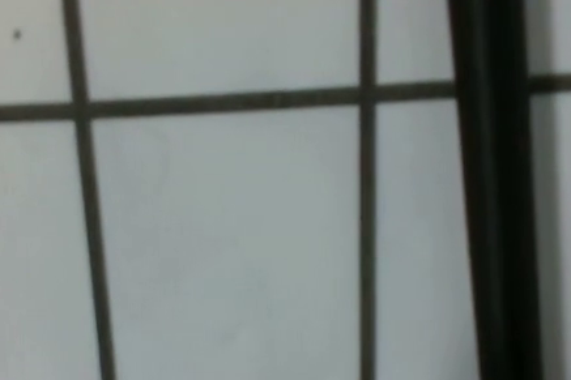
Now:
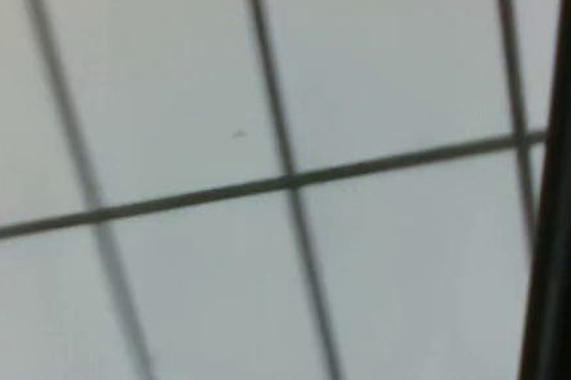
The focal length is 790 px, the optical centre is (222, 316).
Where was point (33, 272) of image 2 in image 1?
out of view
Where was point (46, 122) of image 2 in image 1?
out of view
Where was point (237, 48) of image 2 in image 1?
out of view
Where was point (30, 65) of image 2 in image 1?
out of view
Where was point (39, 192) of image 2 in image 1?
out of view
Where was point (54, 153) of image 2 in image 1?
out of view
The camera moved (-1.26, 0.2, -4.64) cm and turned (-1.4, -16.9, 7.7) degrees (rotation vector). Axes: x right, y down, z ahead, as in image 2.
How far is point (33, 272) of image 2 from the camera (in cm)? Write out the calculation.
Match in image 1: out of view, so can't triangulate
Depth ≈ 25.4 cm
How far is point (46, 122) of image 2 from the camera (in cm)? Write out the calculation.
Match in image 1: out of view, so can't triangulate
Depth ≈ 23.3 cm
